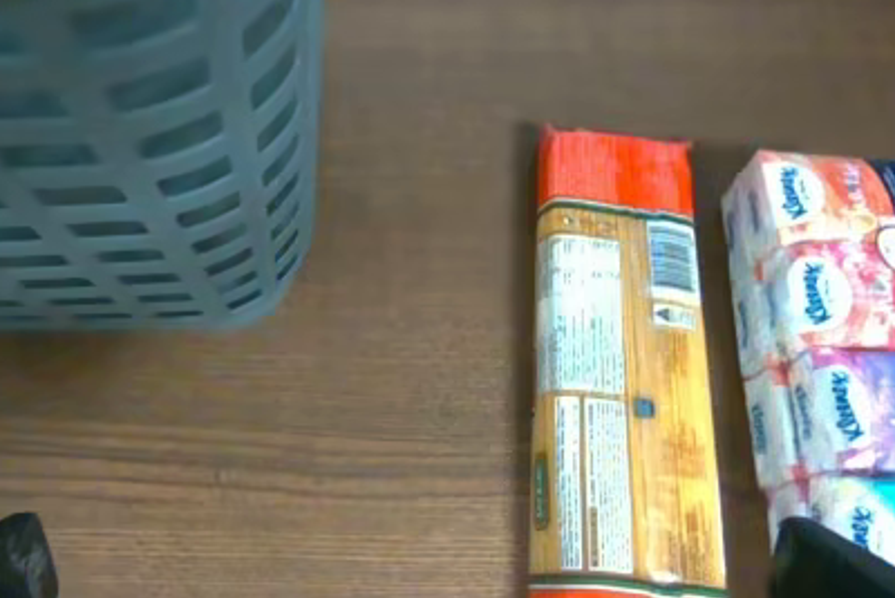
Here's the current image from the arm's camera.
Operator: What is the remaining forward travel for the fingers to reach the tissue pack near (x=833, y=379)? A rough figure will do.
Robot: ~8 inches.
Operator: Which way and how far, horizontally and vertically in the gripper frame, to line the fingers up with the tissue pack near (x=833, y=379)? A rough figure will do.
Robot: Right 7 inches, down 4 inches.
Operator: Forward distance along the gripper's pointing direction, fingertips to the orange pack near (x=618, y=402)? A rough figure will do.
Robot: ~8 inches.
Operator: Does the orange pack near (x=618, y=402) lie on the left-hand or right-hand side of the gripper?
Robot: Right.
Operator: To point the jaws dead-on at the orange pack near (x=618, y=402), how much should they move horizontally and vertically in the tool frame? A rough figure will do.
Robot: Right 4 inches, down 4 inches.
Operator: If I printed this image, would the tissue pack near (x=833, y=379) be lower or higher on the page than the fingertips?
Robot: Higher.
